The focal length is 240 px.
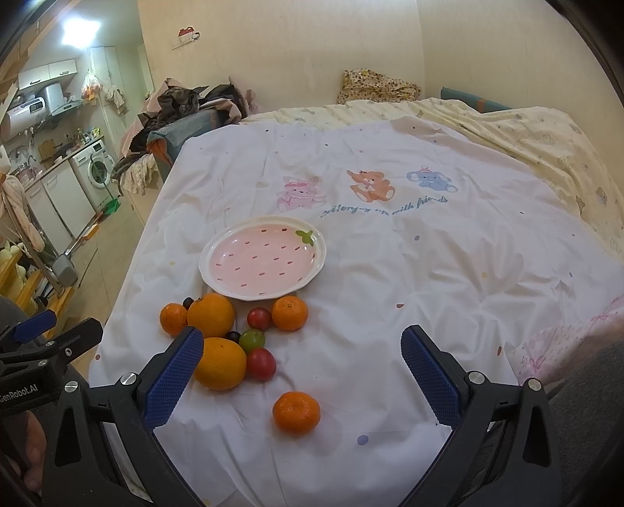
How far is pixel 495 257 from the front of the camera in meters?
0.289

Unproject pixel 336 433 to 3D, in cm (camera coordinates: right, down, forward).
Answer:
(3.1, 15.8, 17.6)

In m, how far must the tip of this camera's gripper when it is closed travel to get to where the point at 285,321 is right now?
0.155

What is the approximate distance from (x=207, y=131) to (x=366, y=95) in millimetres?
1228

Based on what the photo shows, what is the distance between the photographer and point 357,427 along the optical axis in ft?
0.575

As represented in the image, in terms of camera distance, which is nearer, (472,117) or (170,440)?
(170,440)

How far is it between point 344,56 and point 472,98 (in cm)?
92.7

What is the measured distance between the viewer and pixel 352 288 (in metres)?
0.320

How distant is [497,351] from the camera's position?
0.191 meters

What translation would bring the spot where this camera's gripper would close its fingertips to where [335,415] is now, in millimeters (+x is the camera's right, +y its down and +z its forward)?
(30, 110, 61)

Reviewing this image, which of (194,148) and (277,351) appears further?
(194,148)

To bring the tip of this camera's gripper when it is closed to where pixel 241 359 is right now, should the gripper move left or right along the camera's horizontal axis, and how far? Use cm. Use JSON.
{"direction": "left", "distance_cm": 6.5}

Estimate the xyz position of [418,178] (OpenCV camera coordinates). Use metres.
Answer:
(0.277, -0.193, 0.505)

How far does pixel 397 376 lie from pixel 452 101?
143.2 cm

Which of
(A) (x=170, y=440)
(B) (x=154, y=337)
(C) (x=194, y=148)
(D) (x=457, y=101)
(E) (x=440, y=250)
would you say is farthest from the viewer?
(D) (x=457, y=101)

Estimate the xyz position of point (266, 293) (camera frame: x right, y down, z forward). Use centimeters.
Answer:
(-5.0, 4.6, 33.1)

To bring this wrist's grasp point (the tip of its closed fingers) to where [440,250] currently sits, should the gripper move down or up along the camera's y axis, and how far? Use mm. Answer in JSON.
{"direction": "up", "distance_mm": 51}

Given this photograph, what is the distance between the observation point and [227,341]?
0.242m

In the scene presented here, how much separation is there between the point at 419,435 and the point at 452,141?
863 mm

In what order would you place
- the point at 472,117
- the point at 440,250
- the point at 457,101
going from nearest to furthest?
the point at 440,250 < the point at 472,117 < the point at 457,101

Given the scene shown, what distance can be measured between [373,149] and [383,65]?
131.4cm

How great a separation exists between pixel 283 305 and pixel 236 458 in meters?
0.186

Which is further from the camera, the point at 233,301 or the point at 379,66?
the point at 379,66

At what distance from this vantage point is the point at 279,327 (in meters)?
0.283

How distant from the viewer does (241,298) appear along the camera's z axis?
294 millimetres

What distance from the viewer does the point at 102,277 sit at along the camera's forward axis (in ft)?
3.928

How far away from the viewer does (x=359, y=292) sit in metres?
0.313
